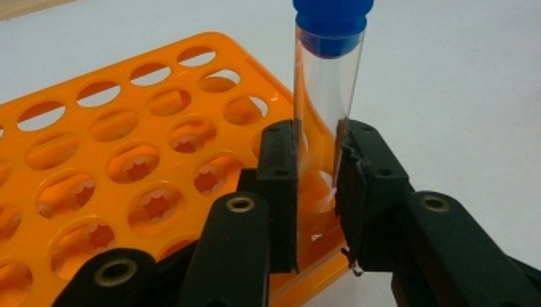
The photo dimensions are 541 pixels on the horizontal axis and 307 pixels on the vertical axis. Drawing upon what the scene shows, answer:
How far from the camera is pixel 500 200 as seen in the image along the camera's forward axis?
158 millimetres

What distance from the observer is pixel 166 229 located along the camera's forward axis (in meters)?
0.106

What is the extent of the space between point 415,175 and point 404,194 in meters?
0.104

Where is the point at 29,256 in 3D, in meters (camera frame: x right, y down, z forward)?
(-0.068, 0.029, 0.102)

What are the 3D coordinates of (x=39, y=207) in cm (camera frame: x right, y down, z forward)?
(-7.4, 1.7, 11.4)

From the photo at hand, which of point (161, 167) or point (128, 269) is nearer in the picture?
point (128, 269)

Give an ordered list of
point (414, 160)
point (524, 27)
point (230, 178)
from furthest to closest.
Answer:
1. point (524, 27)
2. point (414, 160)
3. point (230, 178)

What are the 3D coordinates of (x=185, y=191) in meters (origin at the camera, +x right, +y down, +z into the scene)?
(-0.027, 0.012, 0.114)

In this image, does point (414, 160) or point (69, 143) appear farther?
point (414, 160)

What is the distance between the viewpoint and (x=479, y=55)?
22.9cm

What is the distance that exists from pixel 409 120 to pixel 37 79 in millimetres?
240

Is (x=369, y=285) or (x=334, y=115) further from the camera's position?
(x=369, y=285)

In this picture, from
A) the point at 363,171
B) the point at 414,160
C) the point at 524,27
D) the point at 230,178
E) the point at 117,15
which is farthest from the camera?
the point at 117,15

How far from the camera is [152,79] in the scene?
0.541ft

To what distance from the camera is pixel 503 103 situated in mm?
199

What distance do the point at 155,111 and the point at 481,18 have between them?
25.7 centimetres

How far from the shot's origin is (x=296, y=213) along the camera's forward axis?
3.13 inches

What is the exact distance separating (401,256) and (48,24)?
31.7 cm

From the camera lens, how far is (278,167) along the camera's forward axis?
0.080m

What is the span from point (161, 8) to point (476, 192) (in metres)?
0.267

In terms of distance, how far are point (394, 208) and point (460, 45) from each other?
0.213m

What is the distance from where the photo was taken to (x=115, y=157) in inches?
4.92

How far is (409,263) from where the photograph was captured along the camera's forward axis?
0.070 metres
